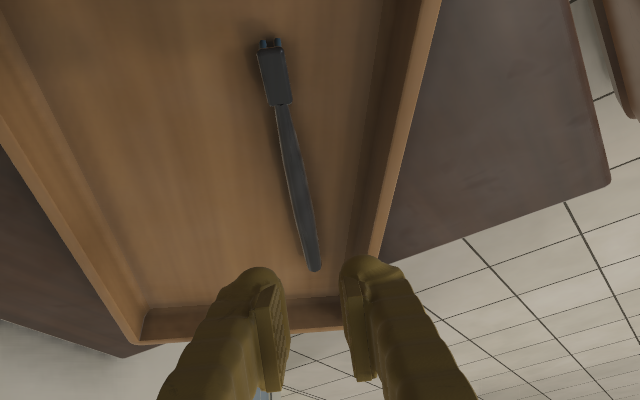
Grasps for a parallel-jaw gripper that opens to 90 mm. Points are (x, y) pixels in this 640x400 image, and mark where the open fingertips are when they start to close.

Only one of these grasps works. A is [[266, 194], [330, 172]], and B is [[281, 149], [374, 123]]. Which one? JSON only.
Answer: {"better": "A", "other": "blocked"}

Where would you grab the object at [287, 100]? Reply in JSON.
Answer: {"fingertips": [[265, 179], [328, 169]]}

